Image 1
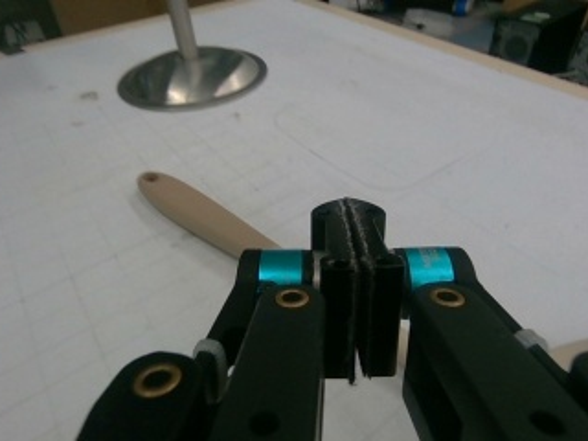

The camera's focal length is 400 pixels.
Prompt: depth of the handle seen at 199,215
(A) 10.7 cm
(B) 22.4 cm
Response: B

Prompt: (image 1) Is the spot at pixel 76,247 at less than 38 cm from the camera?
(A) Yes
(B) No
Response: A

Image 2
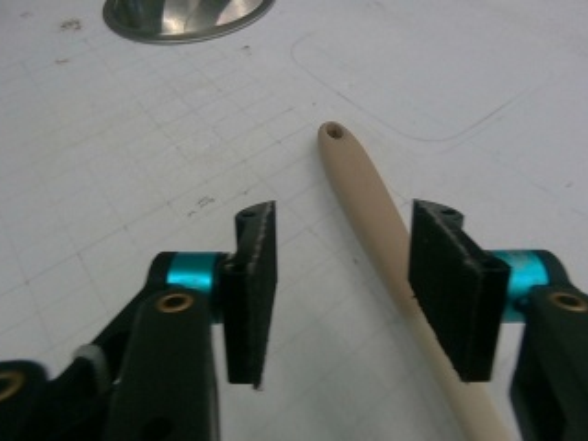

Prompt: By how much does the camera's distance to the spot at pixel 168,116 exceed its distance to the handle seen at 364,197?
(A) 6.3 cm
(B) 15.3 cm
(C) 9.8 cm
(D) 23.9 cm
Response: A

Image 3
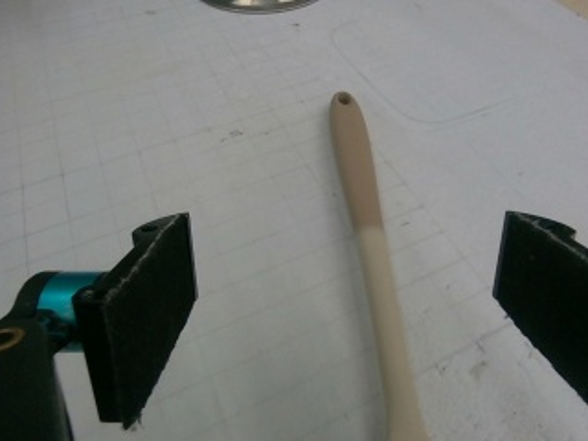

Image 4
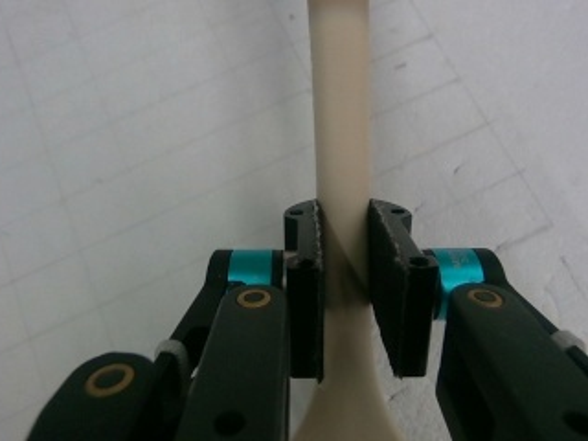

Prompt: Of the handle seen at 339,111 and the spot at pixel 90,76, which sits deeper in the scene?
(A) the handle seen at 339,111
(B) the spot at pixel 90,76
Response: B

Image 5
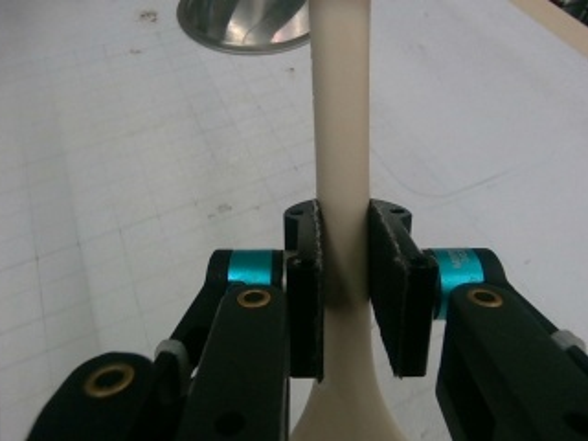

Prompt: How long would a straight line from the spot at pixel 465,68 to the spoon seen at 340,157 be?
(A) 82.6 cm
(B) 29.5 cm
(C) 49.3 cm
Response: B

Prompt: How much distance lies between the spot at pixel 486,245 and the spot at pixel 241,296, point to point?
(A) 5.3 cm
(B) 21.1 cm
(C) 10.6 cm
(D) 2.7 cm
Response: B

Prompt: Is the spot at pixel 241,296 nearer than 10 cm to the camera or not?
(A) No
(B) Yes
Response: B

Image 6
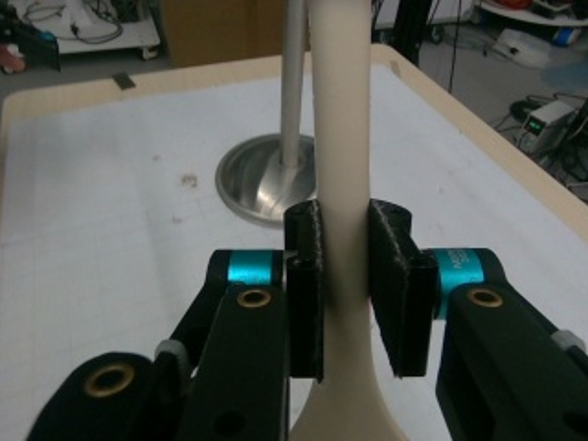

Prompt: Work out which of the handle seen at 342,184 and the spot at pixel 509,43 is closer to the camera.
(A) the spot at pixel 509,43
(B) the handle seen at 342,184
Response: B

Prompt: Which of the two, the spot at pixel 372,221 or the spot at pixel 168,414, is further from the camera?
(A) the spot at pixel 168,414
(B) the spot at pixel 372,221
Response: B

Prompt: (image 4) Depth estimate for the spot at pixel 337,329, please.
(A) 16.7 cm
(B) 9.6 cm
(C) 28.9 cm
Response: B

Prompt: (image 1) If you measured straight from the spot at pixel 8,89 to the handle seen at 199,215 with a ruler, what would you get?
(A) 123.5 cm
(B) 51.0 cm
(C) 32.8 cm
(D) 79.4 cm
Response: C

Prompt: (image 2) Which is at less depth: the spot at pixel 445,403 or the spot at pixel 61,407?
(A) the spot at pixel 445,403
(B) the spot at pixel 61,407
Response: B

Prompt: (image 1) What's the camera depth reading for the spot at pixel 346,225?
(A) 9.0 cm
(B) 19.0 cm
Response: A

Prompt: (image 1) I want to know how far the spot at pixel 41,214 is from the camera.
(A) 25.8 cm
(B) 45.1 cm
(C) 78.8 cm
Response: A

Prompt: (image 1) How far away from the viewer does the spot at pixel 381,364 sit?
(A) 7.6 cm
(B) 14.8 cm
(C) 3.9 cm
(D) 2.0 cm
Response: A

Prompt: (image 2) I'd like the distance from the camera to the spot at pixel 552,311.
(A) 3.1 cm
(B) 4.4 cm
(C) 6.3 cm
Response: C

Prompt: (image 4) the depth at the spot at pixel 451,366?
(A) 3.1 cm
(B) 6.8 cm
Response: B

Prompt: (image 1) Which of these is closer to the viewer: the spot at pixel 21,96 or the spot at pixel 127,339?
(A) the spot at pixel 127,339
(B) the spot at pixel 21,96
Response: A

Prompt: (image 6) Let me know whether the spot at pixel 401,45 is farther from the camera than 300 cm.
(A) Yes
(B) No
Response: B

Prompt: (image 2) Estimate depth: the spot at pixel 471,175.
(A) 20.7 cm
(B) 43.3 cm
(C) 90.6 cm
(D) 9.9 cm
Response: A

